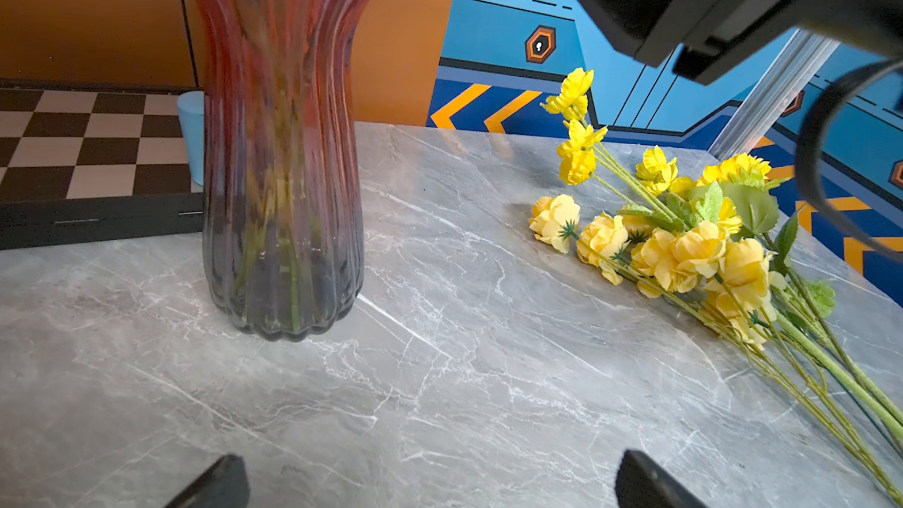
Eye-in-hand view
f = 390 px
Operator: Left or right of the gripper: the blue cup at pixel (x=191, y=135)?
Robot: For the blue cup at pixel (x=191, y=135), it's left.
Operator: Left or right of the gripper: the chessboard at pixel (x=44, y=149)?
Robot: For the chessboard at pixel (x=44, y=149), it's left.
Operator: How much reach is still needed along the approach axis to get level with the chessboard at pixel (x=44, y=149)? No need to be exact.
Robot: Approximately 22 centimetres.
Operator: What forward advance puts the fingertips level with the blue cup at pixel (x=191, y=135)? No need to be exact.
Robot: Approx. 21 centimetres.
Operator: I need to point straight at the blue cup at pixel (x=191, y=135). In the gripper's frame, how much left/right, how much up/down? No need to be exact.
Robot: It's 17 centimetres to the left and 4 centimetres up in the gripper's frame.
